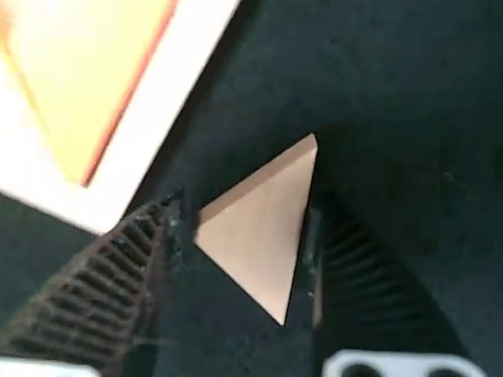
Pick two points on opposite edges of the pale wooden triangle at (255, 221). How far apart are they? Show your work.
Real size: about 2.6 cm
Edges: (201, 211), (300, 230)
Size in the image = sqrt((300 - 201)^2 + (230 - 211)^2) = 101 px
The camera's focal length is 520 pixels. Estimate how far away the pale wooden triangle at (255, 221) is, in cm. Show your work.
Depth = focal length * real size / size in the image = 520 * 2.6 / 101 = 13.4 cm
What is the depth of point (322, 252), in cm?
10.8
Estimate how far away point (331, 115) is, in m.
0.125
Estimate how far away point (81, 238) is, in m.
0.143
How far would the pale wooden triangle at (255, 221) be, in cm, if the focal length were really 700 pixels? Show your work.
Depth = focal length * real size / size in the image = 700 * 2.6 / 101 = 18.0 cm
